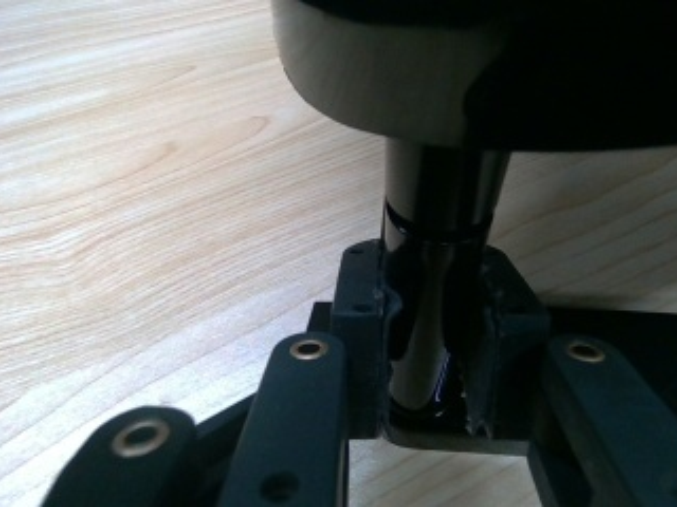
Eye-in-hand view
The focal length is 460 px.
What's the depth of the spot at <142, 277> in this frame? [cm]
Approximately 16.0 centimetres.
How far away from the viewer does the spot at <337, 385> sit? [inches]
Approximately 2.5 inches.
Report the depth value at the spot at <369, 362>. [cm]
Approximately 7.6 centimetres.
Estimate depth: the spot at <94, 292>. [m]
Approximately 0.157 metres.
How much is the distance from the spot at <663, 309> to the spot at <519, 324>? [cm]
Approximately 9.7 centimetres.
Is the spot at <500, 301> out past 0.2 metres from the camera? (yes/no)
No.
